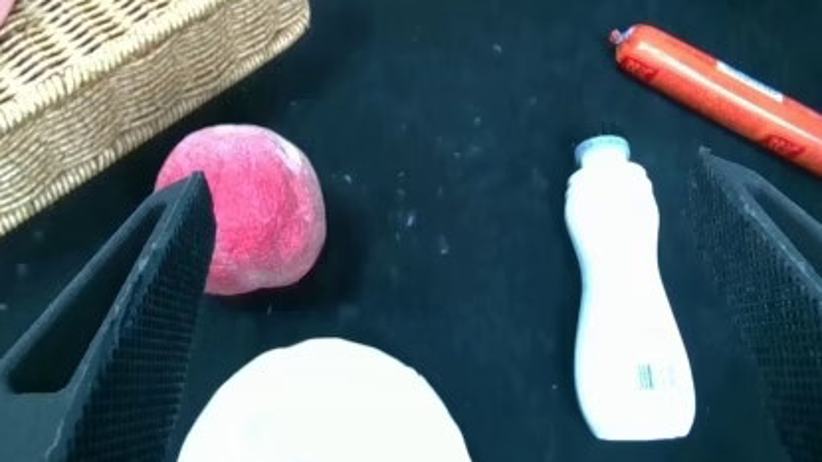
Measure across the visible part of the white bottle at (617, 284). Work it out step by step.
Physical size ≈ 13.7 cm
Opposite edges: (593, 139), (643, 438)
Apparent size = √((643 − 593)² + (438 − 139)²) = 303 px
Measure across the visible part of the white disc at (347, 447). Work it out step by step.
Physical size ≈ 10.0 cm
Opposite edges: (181, 450), (465, 445)
Apparent size = √((465 − 181)² + (450 − 445)²) = 284 px
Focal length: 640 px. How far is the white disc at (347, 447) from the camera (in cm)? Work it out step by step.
Distance = focal length × physical size / apparent size = 640 × 10.0 / 284 = 22.5 cm
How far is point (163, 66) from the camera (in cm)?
26.9
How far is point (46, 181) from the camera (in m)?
0.269
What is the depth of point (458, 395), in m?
0.273
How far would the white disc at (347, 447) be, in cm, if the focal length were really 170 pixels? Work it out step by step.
Distance = focal length × physical size / apparent size = 170 × 10.0 / 284 = 6.0 cm
